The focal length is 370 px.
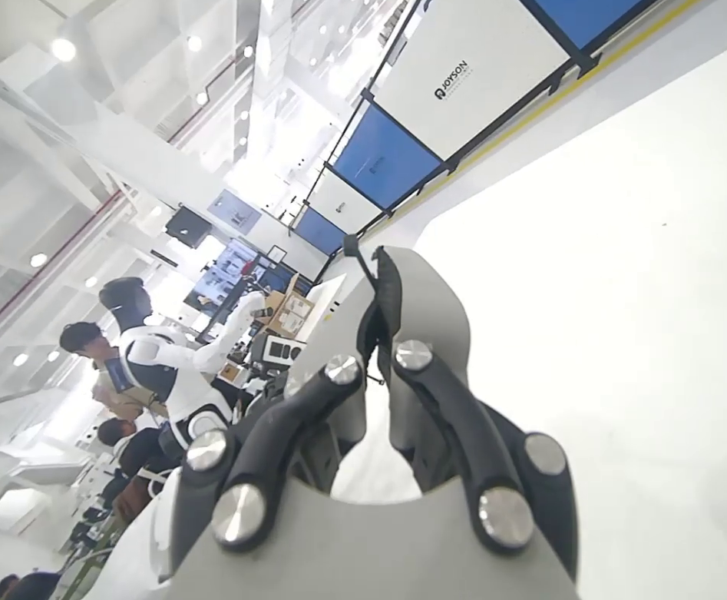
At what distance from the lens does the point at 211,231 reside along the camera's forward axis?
5.38 m

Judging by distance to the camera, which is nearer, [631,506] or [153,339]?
[631,506]

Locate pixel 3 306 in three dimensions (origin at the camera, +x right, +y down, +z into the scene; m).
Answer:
(-6.158, 0.083, 6.271)

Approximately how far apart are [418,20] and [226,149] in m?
5.64

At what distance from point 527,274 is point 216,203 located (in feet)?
18.18

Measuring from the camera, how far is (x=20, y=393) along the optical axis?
6.62 meters

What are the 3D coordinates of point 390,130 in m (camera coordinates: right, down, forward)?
(0.274, -1.560, 3.051)

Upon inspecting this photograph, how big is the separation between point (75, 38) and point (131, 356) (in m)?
5.51

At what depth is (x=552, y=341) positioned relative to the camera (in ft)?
1.00

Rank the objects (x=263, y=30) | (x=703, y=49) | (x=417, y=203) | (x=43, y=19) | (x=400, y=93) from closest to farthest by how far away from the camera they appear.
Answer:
(x=703, y=49), (x=400, y=93), (x=417, y=203), (x=43, y=19), (x=263, y=30)

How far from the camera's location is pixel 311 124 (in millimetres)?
6816

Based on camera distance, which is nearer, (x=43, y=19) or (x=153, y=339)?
(x=153, y=339)

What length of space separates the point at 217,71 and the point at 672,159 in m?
8.46

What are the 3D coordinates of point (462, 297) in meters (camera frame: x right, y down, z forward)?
(0.144, -0.006, 0.480)

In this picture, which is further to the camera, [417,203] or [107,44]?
[107,44]

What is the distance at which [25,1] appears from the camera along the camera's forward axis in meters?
4.09

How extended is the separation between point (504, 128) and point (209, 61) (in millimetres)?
6468

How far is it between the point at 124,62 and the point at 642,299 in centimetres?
734.2

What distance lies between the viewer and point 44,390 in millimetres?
6645

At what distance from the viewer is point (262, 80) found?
21.433ft

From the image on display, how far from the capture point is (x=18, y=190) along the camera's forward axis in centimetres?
545.3

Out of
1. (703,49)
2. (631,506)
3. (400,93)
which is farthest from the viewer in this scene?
(400,93)

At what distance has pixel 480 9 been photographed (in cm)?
191.9
